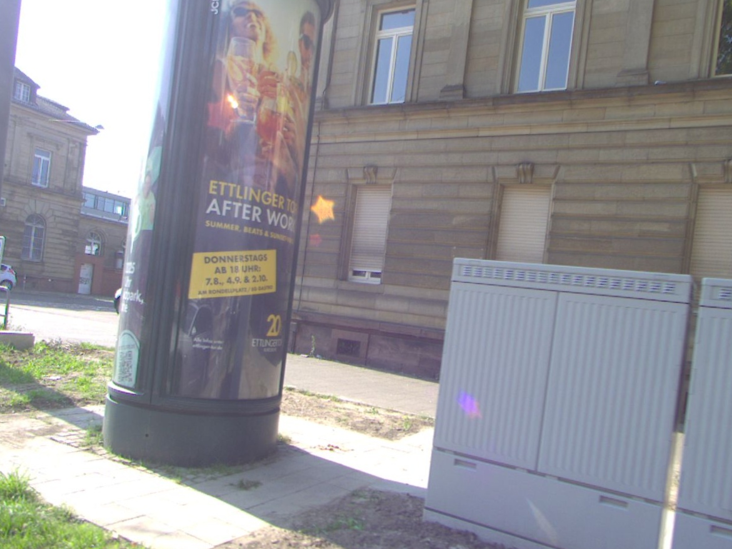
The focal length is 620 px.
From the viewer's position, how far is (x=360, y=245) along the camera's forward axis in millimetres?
14033

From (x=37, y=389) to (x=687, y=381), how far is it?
6399 millimetres

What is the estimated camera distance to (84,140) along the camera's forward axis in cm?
4019

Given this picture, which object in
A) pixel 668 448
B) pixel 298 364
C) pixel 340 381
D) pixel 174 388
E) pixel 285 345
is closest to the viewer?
pixel 668 448

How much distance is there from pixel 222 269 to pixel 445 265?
806 cm

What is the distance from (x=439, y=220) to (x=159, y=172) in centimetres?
824

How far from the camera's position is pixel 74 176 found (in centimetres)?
3989

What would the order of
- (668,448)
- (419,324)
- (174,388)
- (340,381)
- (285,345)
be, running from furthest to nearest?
1. (419,324)
2. (340,381)
3. (285,345)
4. (174,388)
5. (668,448)

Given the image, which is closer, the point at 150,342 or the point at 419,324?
the point at 150,342

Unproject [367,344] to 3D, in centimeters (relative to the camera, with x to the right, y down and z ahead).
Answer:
(2, 146, 1319)

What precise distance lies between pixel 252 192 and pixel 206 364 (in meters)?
1.40

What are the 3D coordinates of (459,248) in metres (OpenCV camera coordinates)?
(1.86, -0.49, 12.39)

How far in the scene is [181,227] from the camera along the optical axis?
4.93 metres

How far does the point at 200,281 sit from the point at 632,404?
330 cm

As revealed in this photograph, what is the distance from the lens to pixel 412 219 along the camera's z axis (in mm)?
13021

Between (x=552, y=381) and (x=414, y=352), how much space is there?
354 inches

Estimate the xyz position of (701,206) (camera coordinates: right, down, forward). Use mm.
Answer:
(5691, -1094, 10525)

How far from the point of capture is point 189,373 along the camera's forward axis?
488 cm

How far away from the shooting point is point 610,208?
11.0 meters

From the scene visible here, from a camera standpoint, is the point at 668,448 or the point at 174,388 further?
the point at 174,388

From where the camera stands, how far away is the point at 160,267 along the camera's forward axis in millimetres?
4924

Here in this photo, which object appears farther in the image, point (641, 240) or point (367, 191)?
point (367, 191)

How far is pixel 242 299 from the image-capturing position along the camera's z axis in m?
5.06
